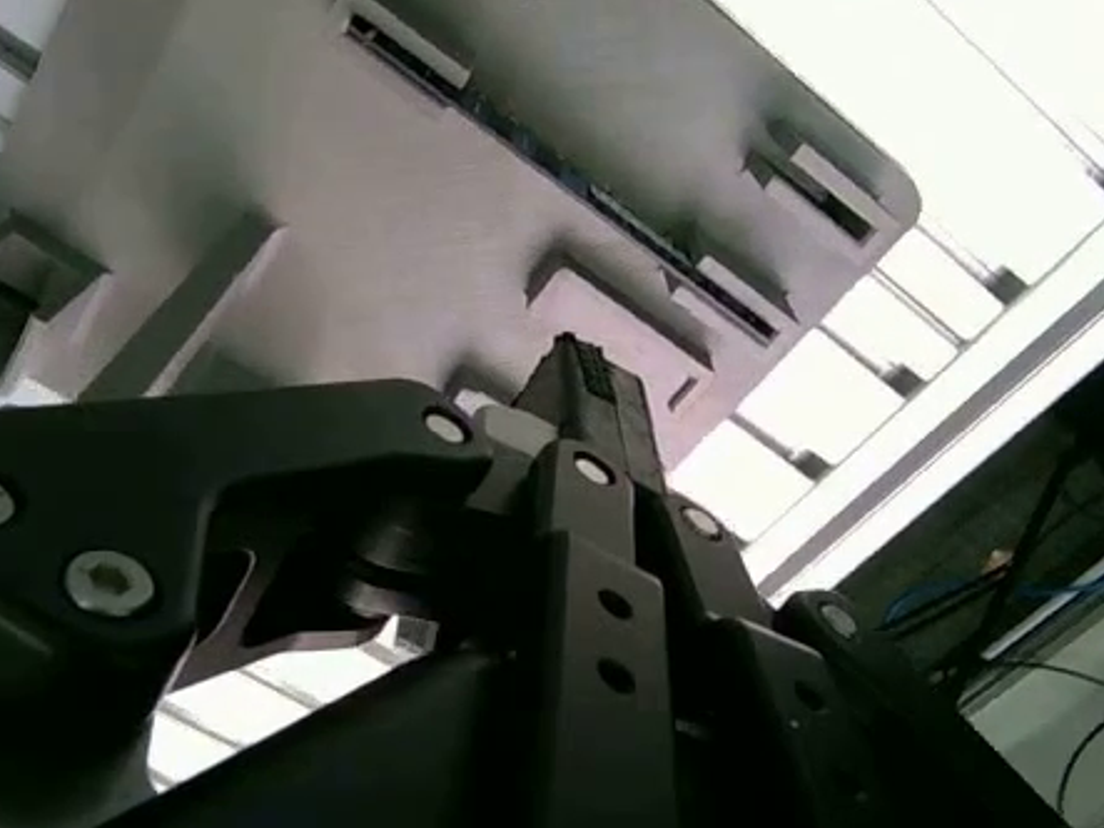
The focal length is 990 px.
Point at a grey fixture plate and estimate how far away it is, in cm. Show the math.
Location: (203, 96)
Edge pixels: (23, 102), (915, 198)
Span in the image = sqrt((915 - 23)**2 + (198 - 102)**2) = 897 px
Real span ~ 24.7 cm
Depth = focal length * real span / span in the image = 990 * 24.7 / 897 = 27.3 cm
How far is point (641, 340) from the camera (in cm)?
28.7
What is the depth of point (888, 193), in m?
0.271
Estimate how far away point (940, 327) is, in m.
0.300
